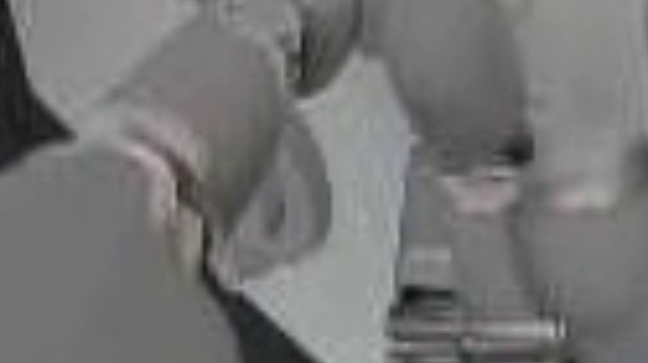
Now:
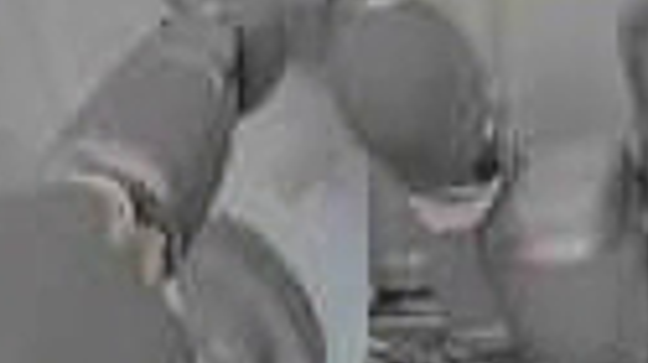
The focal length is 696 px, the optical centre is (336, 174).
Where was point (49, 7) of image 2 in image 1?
out of view
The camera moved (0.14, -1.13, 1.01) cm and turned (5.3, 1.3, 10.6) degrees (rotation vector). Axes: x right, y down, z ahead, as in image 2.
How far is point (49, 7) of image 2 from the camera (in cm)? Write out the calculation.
In image 1: out of view, so can't triangulate
Estimated depth ≈ 22.0 cm
